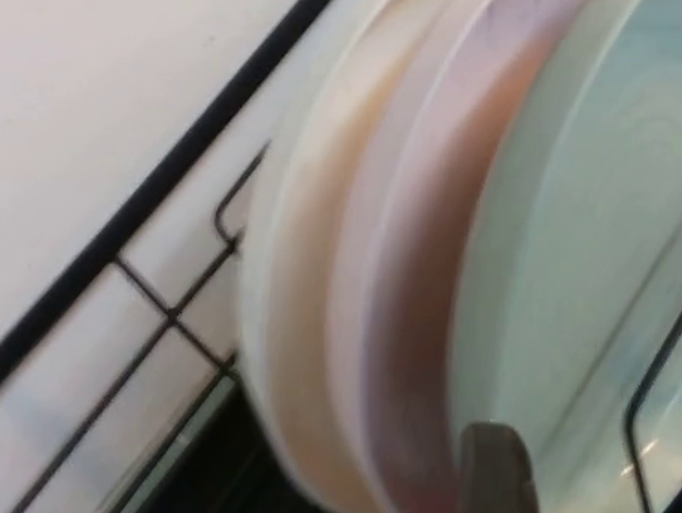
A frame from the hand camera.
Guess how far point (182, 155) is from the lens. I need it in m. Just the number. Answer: 0.365
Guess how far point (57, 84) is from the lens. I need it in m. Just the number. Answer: 0.314
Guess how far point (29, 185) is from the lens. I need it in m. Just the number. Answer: 0.318
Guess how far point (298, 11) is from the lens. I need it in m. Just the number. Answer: 0.386
